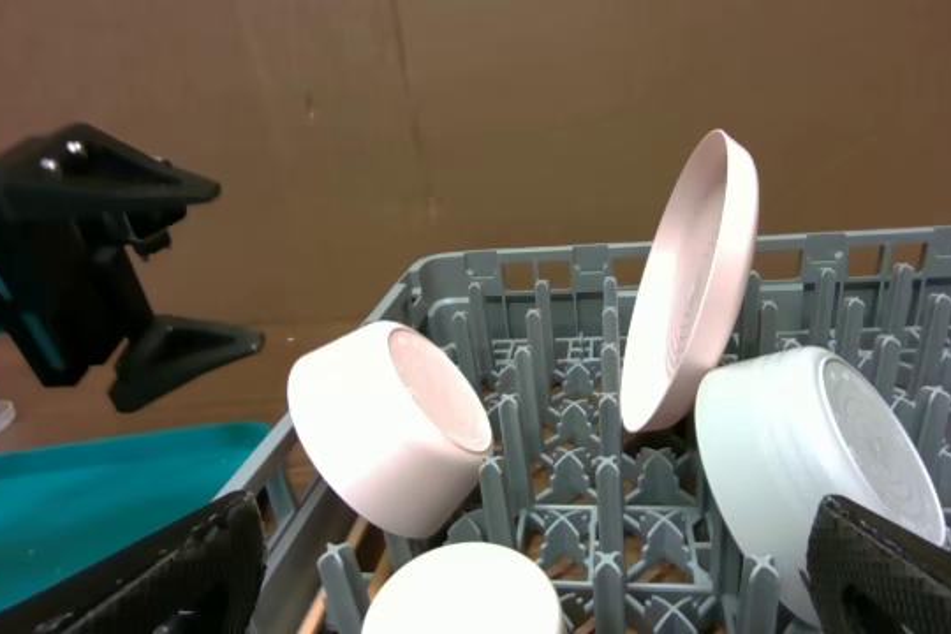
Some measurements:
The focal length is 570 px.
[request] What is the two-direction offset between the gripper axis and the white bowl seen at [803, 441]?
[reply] 9.6 centimeters right and 5.4 centimeters down
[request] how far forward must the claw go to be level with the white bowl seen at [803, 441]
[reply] 9.5 centimeters
